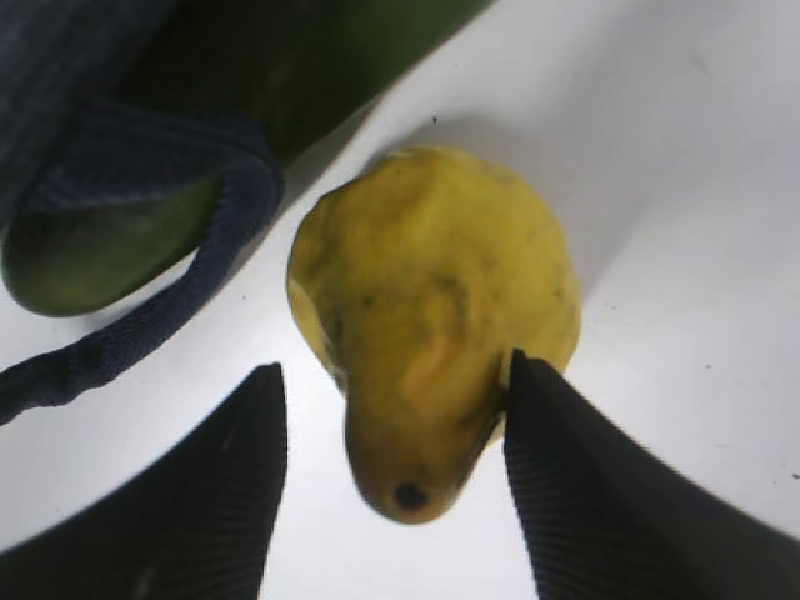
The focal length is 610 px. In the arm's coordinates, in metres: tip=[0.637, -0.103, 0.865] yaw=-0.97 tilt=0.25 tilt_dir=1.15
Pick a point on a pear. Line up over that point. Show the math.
Pear: pixel (431, 339)
Where the gripper would land: (397, 405)
Gap right in the image ≈ 0.007 m
Gap up in the image ≈ 0.015 m
Image right, in the arm's axes = (cos(yaw), sin(yaw)) = (cos(-0.97), sin(-0.97)) = (0.565, -0.825)
Image up, in the arm's axes = (-sin(yaw), cos(yaw)) = (0.825, 0.565)
Move = gap right * image right + gap up * image up = 0.007 * (0.565, -0.825) + 0.015 * (0.825, 0.565) = (0.016, 0.003) m
New position = tip + move = (0.637, -0.103) + (0.016, 0.003) = (0.653, -0.100) m
Length of the move = sqrt(0.016^2 + 0.003^2) = 0.016 m
Lined up already (within 0.02 m)? 0.016 < 0.02, so yes
